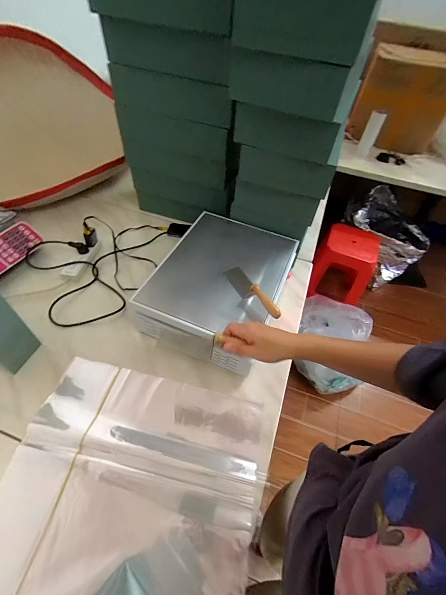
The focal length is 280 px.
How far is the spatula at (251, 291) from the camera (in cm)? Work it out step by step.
Edge pixels: (227, 269), (277, 319)
Actual size ~ 16.6 cm
Apparent size = sqrt((277 - 227)**2 + (319 - 269)**2) = 71 px
Depth = focal length * actual size / apparent size = 280 * 16.6 / 71 = 65.5 cm
